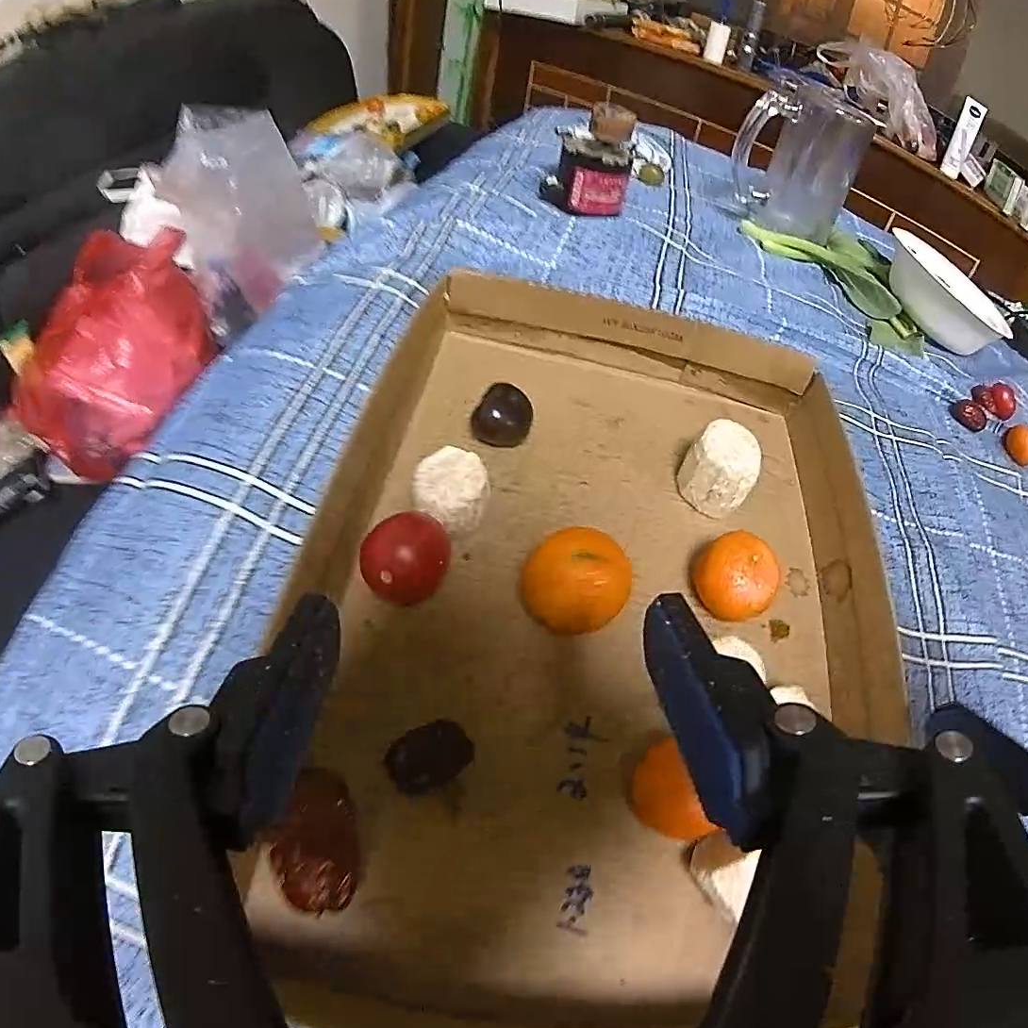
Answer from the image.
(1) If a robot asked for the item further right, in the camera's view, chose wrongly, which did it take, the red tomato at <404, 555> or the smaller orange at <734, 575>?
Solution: the red tomato
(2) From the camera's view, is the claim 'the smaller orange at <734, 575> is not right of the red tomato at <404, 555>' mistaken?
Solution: yes
